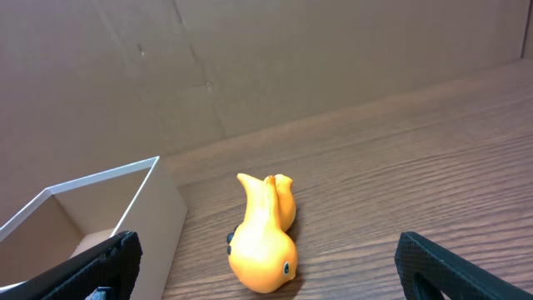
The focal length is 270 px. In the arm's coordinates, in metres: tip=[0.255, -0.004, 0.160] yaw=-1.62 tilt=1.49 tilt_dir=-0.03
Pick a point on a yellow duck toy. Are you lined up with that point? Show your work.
Yellow duck toy: pixel (264, 237)
Where the gripper would land if it went straight down: below the image
Error right in the image ~ -0.033 m
Error up in the image ~ 0.118 m
Image right, in the arm's axes = (cos(yaw), sin(yaw)) = (cos(-1.62), sin(-1.62)) = (-0.049, -0.999)
Image up, in the arm's axes = (-sin(yaw), cos(yaw)) = (0.999, -0.049)
Move = error right * image right + error up * image up = -0.033 * (-0.049, -0.999) + 0.118 * (0.999, -0.049) = (0.119, 0.027) m
Target = tip + move = (0.255, -0.004) + (0.119, 0.027) = (0.374, 0.023) m
Length of the move = sqrt(0.119**2 + 0.027**2) = 0.122 m
Lined up (within 0.02 m)? 0.122 >= 0.02, so no
